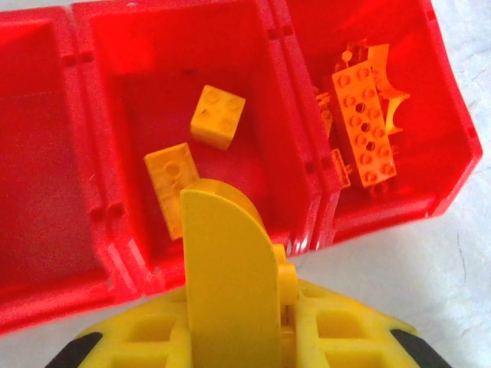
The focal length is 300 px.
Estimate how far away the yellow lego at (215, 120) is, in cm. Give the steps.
Physical span ~ 4.2 cm
Edge pixels: (207, 143), (226, 92)
Span in pixels = sqrt((226 - 207)**2 + (143 - 92)**2) = 54 px
Distance = focal length * physical span / span in pixels = 300 * 4.2 / 54 = 23.3 cm
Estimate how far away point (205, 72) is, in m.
0.255
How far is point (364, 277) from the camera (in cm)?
25.9
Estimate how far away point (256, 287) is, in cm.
6.3
